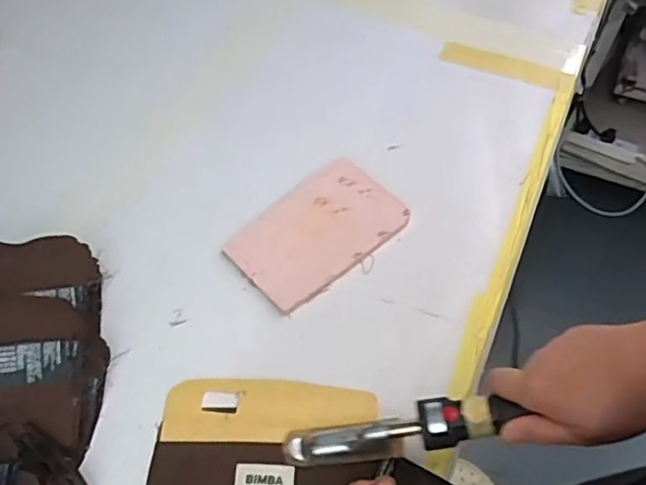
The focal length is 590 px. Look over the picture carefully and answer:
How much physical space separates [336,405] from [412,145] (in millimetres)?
324

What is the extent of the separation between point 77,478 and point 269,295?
230mm

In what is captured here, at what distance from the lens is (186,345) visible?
0.566 meters

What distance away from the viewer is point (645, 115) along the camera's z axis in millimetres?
1511

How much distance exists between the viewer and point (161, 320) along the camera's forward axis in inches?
22.76

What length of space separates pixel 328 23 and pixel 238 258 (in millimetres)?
351

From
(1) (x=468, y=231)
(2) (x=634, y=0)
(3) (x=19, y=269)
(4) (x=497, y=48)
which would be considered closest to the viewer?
(3) (x=19, y=269)

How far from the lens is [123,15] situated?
778 mm

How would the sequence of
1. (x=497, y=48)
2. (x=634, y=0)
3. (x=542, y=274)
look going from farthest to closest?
1. (x=542, y=274)
2. (x=634, y=0)
3. (x=497, y=48)

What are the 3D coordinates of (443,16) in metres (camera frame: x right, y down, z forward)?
(0.167, -0.312, 0.808)

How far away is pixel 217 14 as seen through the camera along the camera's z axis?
0.754 meters

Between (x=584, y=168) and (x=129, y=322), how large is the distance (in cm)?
127.9

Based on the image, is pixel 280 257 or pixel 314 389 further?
pixel 280 257

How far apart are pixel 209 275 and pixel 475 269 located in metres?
0.274

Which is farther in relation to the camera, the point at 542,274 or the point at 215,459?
the point at 542,274

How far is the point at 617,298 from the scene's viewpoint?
1.686 m

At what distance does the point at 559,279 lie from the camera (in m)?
1.681

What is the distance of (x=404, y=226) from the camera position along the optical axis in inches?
24.44

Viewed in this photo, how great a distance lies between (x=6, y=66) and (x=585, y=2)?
0.810m

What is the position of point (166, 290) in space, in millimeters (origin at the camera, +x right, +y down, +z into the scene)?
(-158, 49, 594)

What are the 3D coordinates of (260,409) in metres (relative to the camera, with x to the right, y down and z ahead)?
(-0.056, 0.150, 0.526)

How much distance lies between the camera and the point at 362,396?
0.529 m

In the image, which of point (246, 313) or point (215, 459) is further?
point (246, 313)
